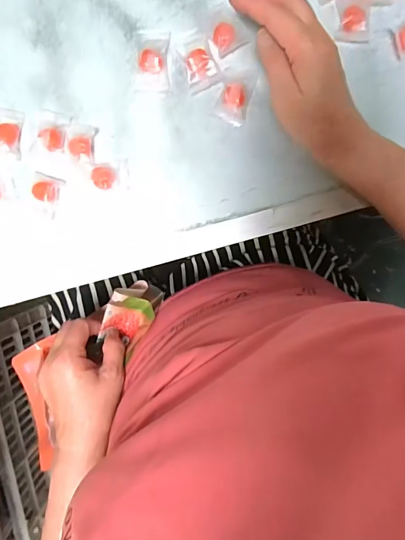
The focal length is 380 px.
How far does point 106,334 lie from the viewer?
417mm

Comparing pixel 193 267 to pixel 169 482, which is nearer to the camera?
pixel 169 482

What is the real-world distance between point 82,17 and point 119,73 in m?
0.063

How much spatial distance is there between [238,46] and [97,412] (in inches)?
14.49

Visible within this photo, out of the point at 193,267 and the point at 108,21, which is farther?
the point at 193,267

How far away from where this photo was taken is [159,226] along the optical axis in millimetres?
378

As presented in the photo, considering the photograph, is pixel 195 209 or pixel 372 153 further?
pixel 195 209

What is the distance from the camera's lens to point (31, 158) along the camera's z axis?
0.372 metres

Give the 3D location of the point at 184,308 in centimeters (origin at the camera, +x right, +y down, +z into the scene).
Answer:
(-1.8, 4.0, 39.0)

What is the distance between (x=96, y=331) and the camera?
408mm

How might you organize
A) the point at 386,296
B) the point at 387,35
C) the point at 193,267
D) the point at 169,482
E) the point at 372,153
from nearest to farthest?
1. the point at 169,482
2. the point at 372,153
3. the point at 387,35
4. the point at 193,267
5. the point at 386,296

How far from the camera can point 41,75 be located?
365 millimetres

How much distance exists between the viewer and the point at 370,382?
0.194m

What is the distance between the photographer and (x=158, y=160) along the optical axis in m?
0.375

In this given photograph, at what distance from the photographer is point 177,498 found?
0.209 metres

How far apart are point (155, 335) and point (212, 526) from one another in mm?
206

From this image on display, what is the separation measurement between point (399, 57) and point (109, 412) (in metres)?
0.438

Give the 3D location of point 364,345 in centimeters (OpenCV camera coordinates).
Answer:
(8.9, 4.2, 20.8)

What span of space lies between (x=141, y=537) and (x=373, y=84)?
41.2cm

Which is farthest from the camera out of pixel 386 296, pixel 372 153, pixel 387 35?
pixel 386 296

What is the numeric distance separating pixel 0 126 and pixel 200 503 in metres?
0.364

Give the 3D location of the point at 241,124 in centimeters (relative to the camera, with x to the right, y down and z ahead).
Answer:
(3.8, -14.1, 36.5)

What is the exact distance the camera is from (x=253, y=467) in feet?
0.650
